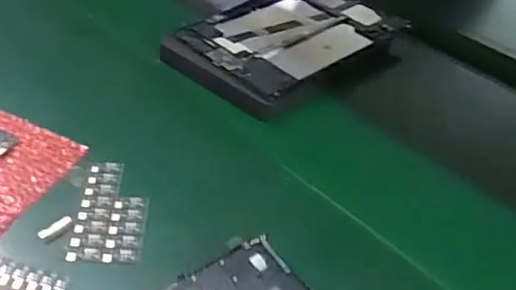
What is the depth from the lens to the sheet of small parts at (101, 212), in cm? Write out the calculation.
Edges: (105, 161), (105, 263)
Actual size parallel to the image plane: about 7.6 cm
Size in the image = 263 - 161 = 102 px
Focal length: about 530 px
Distance from the camera = focal length * actual size / size in the image = 530 * 7.6 / 102 = 39.5 cm
